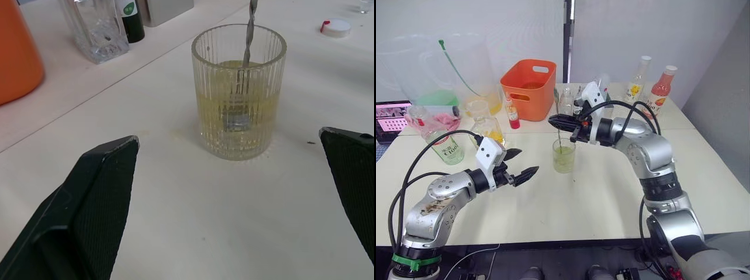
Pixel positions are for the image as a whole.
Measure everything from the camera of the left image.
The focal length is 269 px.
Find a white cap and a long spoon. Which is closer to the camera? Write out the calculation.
White cap: at (336, 28), depth ≈ 37.5 cm
Long spoon: at (249, 28), depth ≈ 22.3 cm
Depths: 22.3 < 37.5
Closer to the camera: long spoon
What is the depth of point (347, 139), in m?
0.085
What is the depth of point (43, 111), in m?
0.306
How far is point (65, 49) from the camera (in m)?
0.409
